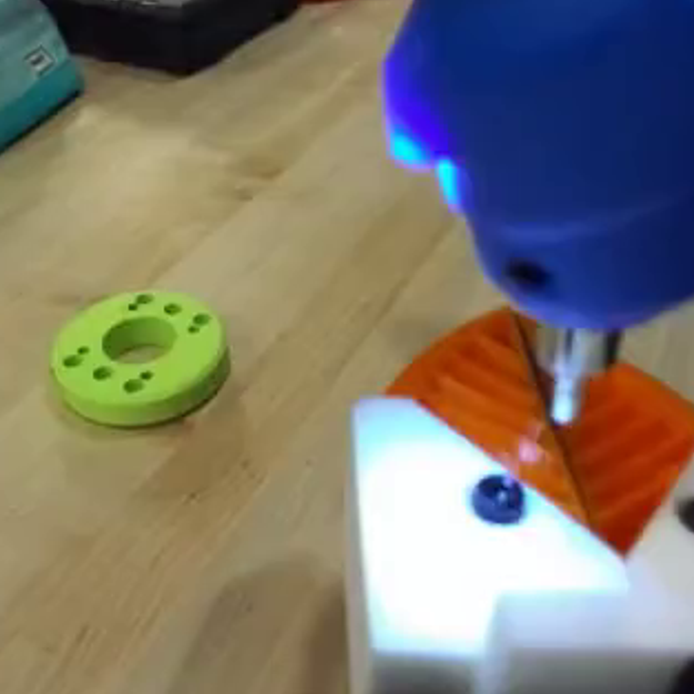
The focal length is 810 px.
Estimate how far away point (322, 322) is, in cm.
45.8
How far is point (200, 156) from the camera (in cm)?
62.0
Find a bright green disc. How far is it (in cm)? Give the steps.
Pixel: (138, 349)
Edges: (52, 358), (227, 358)
Apparent size = 227 - 52 = 175 px
True size ≈ 8.8 cm
Depth = focal length · true size / apparent size = 810 · 8.8 / 175 = 40.7 cm
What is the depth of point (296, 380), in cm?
42.1
